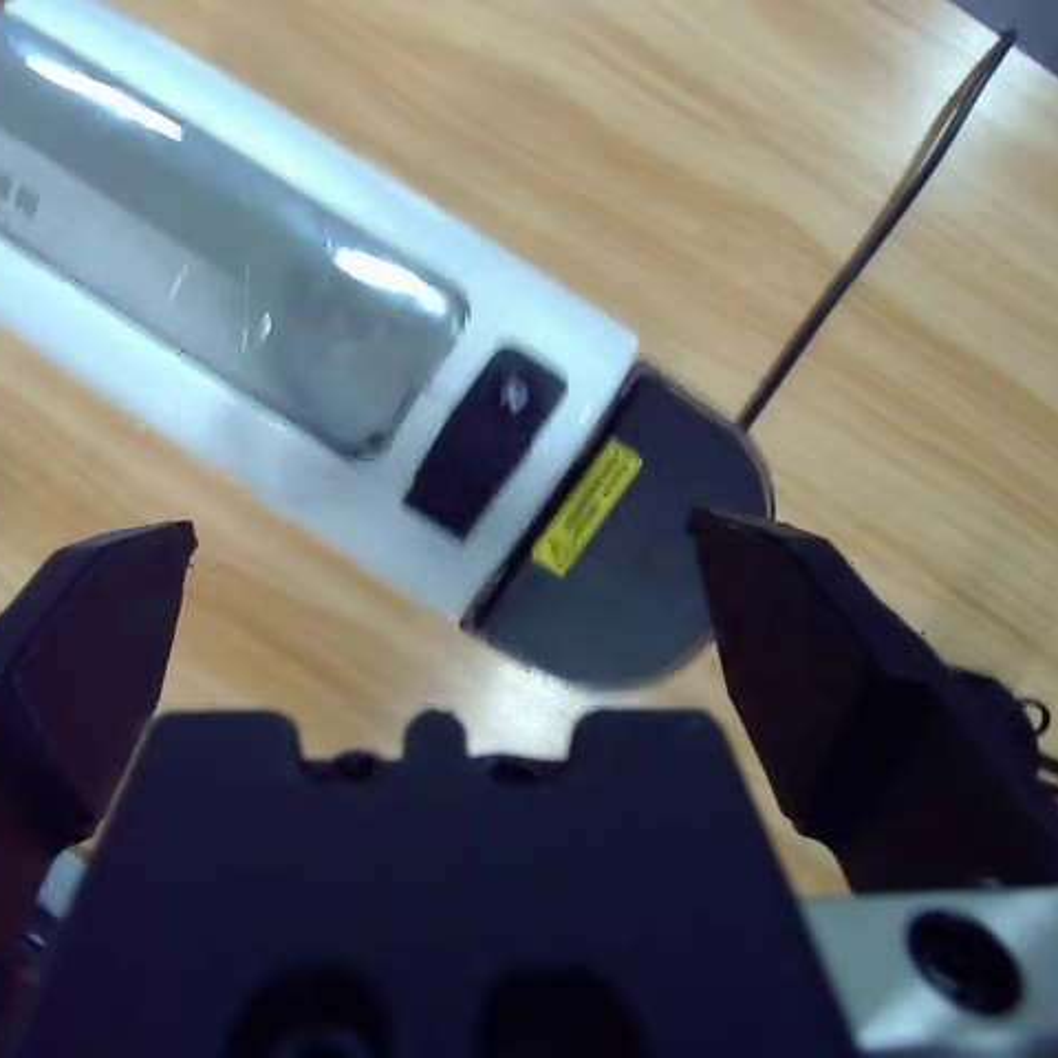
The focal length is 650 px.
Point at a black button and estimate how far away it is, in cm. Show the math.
Position in the image: (479, 450)
Endpoints: (434, 519), (533, 363)
Size in the image = √((533 - 434)² + (519 - 363)²) = 185 px
True size ≈ 4.4 cm
Depth = focal length × true size / size in the image = 650 × 4.4 / 185 = 15.5 cm
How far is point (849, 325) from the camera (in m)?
0.36
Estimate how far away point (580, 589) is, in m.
0.21
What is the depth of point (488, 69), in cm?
36.1
